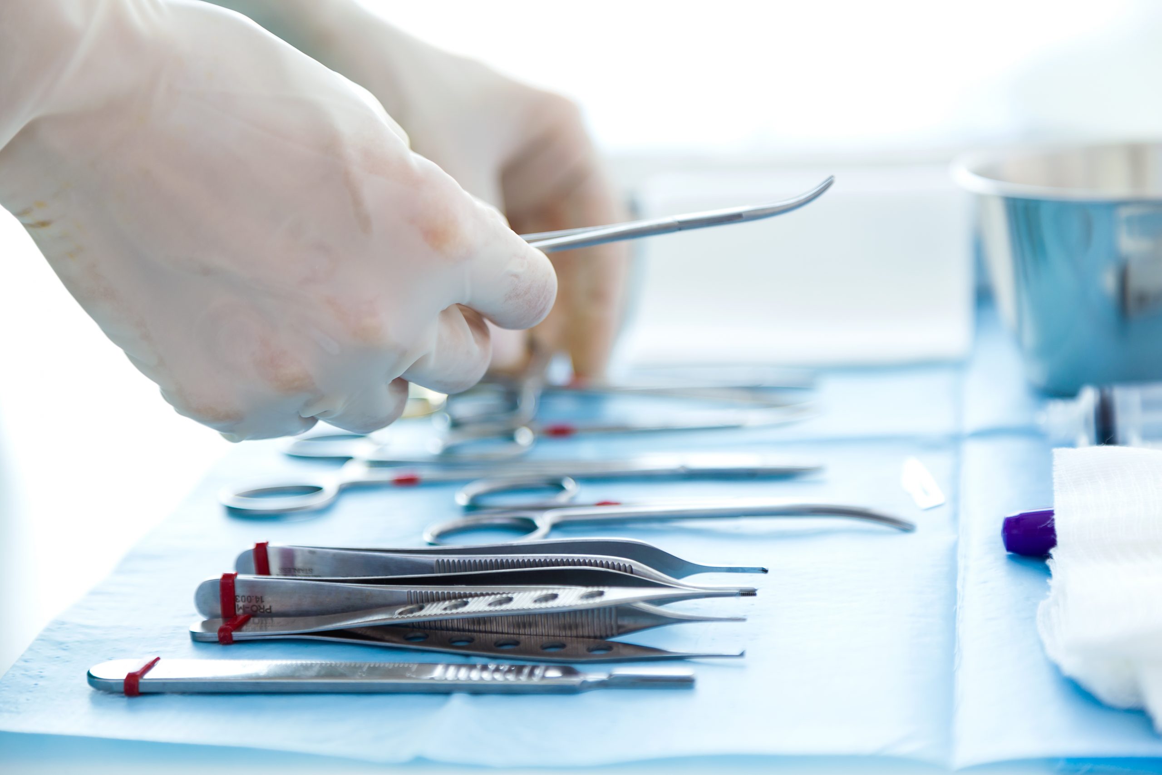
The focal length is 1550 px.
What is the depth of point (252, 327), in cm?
28.5
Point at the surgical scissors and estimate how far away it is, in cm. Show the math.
Location: (494, 476)
Opposite edges: (220, 494), (819, 466)
Span in the image = √((819 - 220)² + (494 - 466)²) = 600 px
Actual span ≈ 14.0 cm
Distance from the camera = focal length · actual span / span in the image = 1550 · 14.0 / 600 = 36.2 cm
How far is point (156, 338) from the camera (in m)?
0.287
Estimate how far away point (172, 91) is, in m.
0.269
